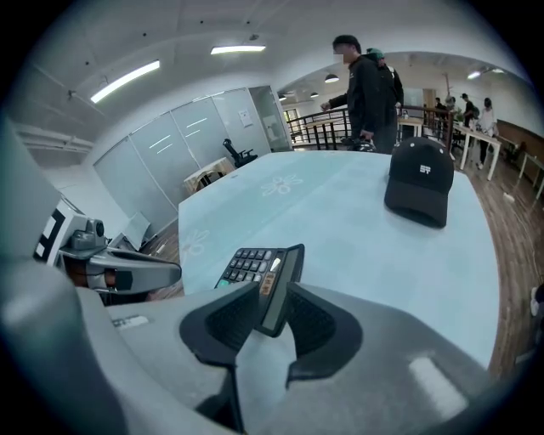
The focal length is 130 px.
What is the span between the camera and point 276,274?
17.3 cm

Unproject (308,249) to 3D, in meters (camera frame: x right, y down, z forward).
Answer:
(0.062, 0.054, 0.218)

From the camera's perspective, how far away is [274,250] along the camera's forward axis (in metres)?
0.207

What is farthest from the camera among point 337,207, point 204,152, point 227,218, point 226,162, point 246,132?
point 246,132

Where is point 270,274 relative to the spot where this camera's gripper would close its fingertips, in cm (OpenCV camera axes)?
(0.4, 2.8, 7.1)

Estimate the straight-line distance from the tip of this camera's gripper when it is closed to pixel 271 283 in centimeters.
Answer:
6.9

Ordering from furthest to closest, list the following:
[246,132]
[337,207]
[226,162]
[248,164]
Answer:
[246,132] > [226,162] > [248,164] > [337,207]

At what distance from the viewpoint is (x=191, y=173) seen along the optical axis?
8.972 feet

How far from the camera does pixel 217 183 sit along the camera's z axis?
77.4 cm

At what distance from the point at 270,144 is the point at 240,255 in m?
4.964

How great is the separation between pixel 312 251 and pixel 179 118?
12.291ft

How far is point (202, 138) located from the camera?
2592 millimetres

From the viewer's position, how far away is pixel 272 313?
13.5cm

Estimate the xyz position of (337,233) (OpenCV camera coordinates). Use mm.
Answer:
(120, 26, 222)

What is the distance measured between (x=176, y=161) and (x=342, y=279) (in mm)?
3563

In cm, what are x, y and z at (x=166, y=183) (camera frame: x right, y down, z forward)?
(-250.0, -84.3, 242.6)

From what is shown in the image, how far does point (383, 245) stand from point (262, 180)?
1.606 feet

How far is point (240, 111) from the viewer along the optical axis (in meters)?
2.862

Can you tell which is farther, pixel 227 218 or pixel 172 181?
pixel 172 181

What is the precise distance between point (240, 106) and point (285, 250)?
164.97 inches

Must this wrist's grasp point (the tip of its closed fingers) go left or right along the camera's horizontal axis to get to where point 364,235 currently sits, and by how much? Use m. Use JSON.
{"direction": "right", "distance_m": 0.167}

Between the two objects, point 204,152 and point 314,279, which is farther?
point 204,152

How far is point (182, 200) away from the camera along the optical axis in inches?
110.04

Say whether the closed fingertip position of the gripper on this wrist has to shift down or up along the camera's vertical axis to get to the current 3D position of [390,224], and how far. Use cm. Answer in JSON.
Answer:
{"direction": "up", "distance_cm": 4.2}

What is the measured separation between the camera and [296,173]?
491 millimetres

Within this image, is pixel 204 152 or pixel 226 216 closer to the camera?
pixel 226 216

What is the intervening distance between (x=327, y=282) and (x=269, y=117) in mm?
4901
